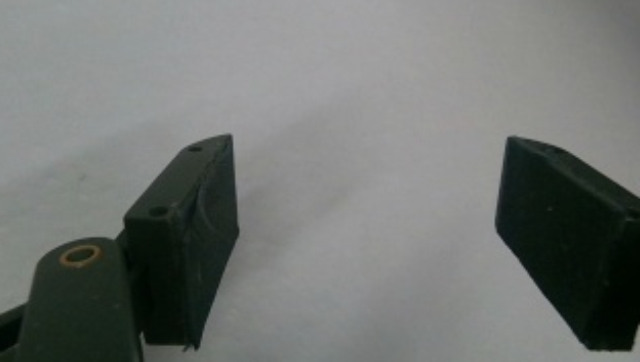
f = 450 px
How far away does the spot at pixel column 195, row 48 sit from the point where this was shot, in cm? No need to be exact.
14
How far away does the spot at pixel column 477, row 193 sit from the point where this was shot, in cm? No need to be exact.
17
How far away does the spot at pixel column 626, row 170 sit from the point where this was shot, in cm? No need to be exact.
22
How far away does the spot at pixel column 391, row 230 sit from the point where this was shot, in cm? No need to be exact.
15
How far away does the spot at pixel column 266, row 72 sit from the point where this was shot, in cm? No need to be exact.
15
